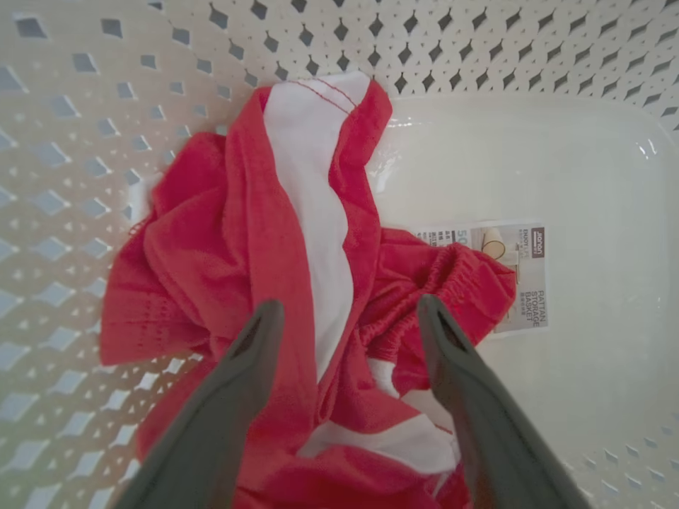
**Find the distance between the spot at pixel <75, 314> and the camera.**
123 millimeters

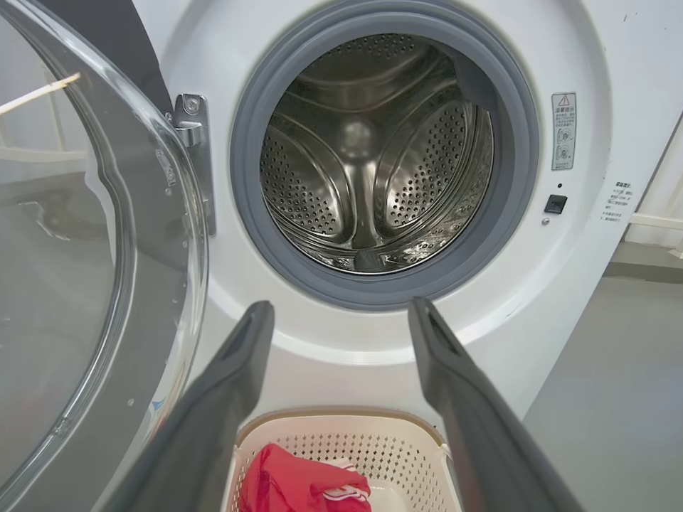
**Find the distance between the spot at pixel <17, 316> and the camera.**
184 millimeters

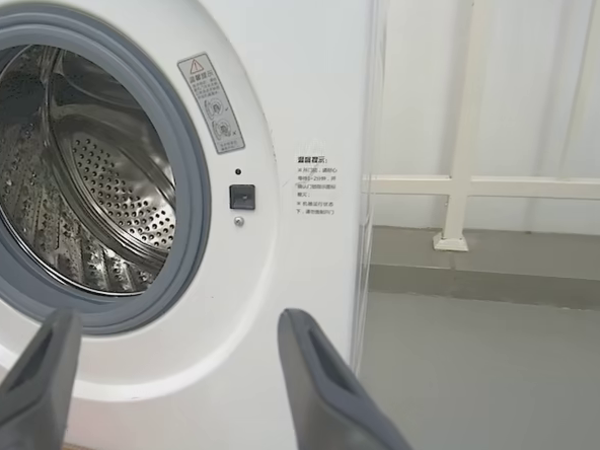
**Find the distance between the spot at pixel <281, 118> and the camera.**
375 millimeters

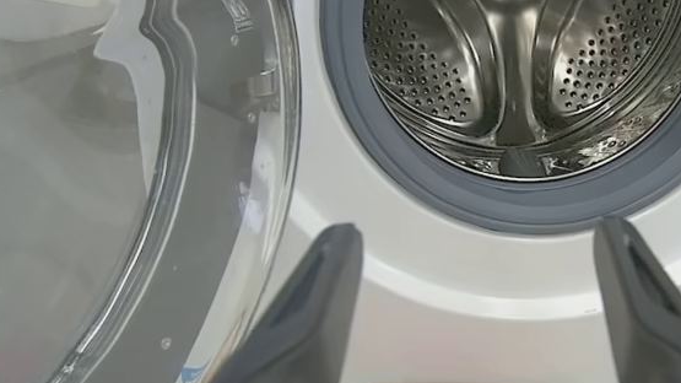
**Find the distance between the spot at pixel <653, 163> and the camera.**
445 millimeters

